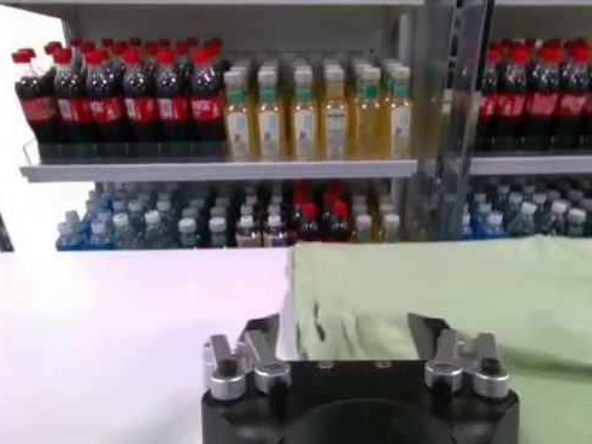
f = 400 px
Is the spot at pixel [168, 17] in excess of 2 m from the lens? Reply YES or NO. NO
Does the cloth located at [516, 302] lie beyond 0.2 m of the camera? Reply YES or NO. YES
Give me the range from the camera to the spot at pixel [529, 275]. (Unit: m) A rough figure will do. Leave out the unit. 0.34
